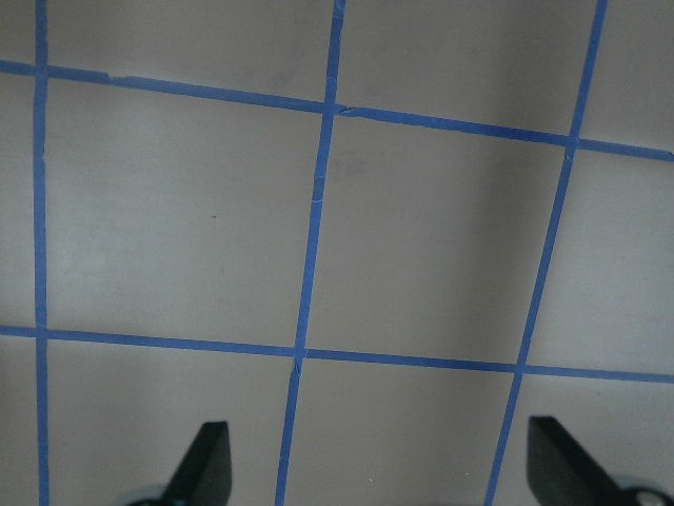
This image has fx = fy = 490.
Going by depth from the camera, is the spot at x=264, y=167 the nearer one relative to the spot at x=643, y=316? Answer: yes
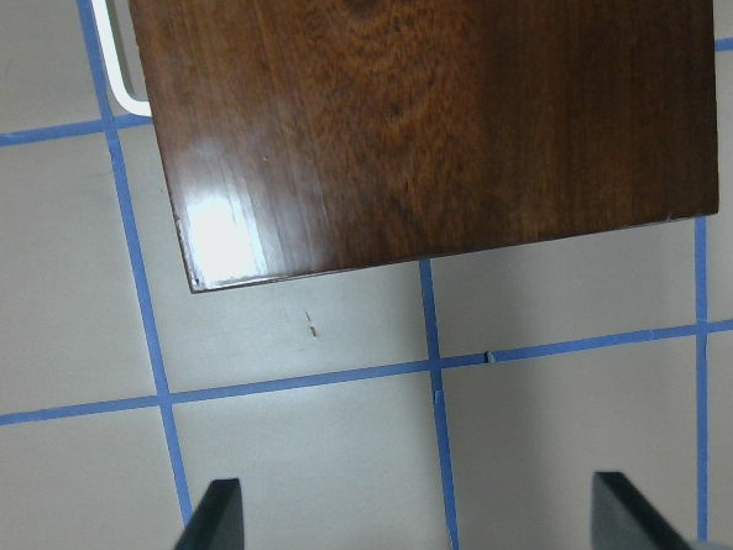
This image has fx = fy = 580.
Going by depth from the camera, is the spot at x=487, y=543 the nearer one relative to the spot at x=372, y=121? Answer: no
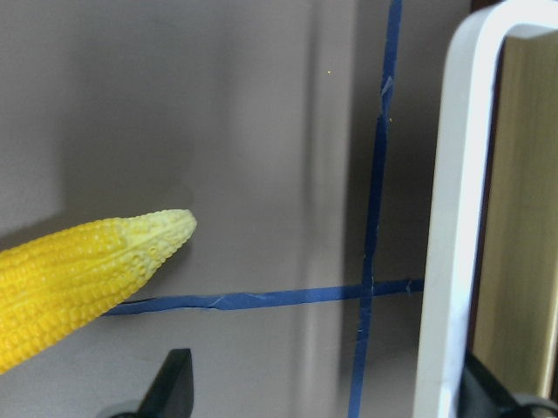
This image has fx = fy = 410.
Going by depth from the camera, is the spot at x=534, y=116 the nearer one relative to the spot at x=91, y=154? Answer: yes
